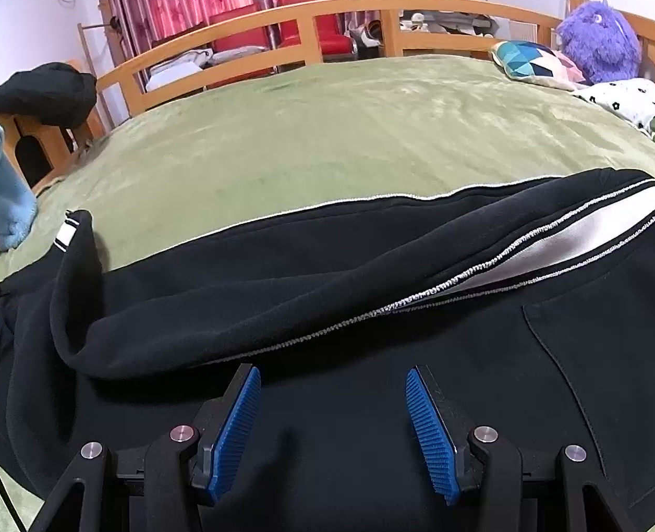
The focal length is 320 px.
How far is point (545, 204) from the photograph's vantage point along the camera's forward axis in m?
0.183

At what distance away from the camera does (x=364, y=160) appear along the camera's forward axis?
39.0 centimetres

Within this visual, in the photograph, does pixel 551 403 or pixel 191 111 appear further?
pixel 191 111

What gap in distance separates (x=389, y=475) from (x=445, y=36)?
129.1cm

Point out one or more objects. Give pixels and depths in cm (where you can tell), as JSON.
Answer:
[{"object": "black garment", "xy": [41, 91]}, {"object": "patterned cushion", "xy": [531, 56], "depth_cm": 71.0}, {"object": "purple plush toy", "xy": [598, 38]}, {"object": "wide bed", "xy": [380, 132], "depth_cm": 45.9}]

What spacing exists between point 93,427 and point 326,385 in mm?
174

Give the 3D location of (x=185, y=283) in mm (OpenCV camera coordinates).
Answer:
(-115, 13, 244)

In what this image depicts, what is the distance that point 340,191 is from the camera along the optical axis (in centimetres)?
34.1

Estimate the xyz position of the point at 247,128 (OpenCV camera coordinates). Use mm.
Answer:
(-157, -273, 582)

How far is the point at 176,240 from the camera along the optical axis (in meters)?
0.329

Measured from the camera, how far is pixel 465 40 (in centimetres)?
90.8

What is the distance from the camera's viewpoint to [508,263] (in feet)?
0.597

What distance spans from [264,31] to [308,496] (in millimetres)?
2424

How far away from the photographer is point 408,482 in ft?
0.392

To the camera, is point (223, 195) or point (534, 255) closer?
point (534, 255)

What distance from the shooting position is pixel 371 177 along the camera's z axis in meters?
0.358

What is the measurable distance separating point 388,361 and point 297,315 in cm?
5.7

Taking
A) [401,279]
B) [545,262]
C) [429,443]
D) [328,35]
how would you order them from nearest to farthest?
1. [429,443]
2. [401,279]
3. [545,262]
4. [328,35]
